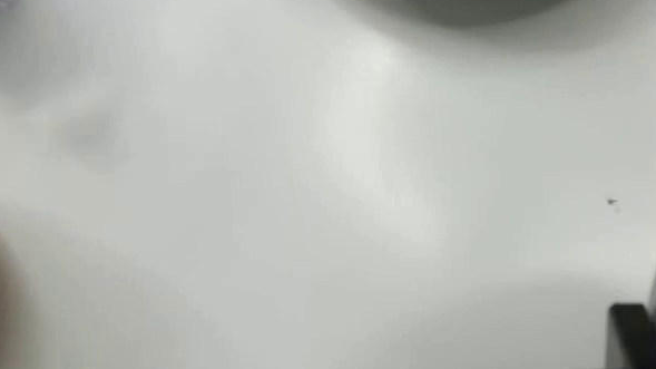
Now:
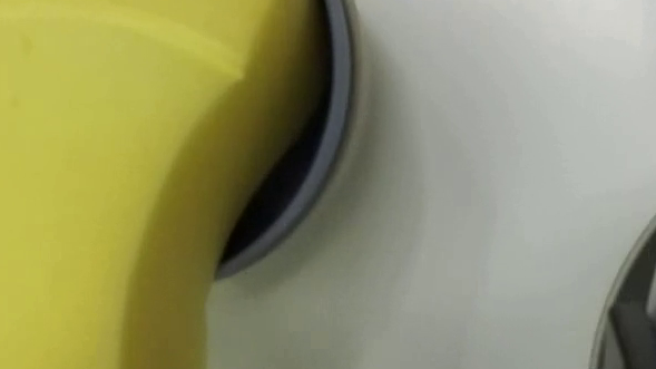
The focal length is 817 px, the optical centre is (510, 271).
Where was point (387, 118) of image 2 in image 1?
[16, 354]
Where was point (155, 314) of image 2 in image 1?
out of view
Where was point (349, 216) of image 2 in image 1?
out of view
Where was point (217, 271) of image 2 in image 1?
out of view
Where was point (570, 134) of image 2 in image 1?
out of view
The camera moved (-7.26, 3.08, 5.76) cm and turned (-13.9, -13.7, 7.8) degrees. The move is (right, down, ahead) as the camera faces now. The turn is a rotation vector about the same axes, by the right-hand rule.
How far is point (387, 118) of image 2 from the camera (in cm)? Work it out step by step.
Same point in image 1: (16, 354)
Lens distortion: small
With the camera's turn undone = (16, 354) rotated by (13.9, 13.7, -7.8) degrees = (255, 203)
Shift in x = 255 - 387 = -132 px
Pixels from centre = 255 - 510 = -255 px
Depth = (focal length * move right - pixels from centre * move ahead) / shift = (817 * (-7.26) - (-255) * 5.76) / (-132) = (-5931.42 - (-1468.8)) / (-132) = -4462.62 / (-132) = 33.8 cm
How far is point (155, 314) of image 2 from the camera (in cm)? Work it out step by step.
Same point in image 1: out of view, so can't triangulate
Depth: about 20.7 cm
